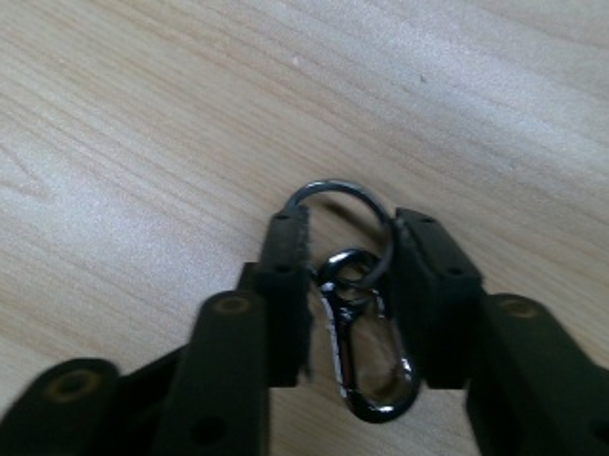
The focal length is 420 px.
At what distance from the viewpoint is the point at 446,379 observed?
77 millimetres

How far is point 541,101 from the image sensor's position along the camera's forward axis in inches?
4.13

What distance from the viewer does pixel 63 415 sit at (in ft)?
0.17

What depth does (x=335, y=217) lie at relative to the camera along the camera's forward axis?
0.11m

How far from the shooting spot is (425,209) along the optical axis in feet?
0.36

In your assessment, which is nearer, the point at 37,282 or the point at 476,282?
the point at 476,282

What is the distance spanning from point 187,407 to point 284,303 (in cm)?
2.6

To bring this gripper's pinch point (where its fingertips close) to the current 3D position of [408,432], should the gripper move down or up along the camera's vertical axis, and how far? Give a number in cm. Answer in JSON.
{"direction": "down", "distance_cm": 5.2}

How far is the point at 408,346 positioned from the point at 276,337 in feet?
0.09

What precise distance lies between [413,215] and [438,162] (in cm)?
1.6

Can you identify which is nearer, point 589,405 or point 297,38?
point 589,405

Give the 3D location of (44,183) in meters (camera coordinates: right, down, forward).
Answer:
(-0.069, -0.012, 0.111)

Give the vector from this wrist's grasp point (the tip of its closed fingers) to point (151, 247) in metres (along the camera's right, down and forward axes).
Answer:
(-0.053, -0.001, 0.001)

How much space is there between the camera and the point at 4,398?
119 millimetres

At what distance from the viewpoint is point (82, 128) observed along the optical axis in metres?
0.11

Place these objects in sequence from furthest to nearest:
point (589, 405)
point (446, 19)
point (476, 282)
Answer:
point (446, 19), point (476, 282), point (589, 405)

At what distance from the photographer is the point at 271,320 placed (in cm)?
7.5

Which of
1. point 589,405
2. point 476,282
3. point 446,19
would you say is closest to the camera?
point 589,405

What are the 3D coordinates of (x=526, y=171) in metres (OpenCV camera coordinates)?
(0.059, -0.015, 0.107)

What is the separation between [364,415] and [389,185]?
0.06 meters

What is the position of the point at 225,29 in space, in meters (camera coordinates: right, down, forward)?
(-0.020, -0.051, 0.105)

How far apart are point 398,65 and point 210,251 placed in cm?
6.9

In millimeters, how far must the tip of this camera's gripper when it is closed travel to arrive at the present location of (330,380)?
37

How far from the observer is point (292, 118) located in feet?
0.35

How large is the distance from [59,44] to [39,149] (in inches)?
1.08

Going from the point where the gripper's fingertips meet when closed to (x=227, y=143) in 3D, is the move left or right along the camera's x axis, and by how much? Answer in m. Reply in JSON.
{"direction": "left", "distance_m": 0.032}

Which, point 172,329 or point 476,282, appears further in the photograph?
point 172,329
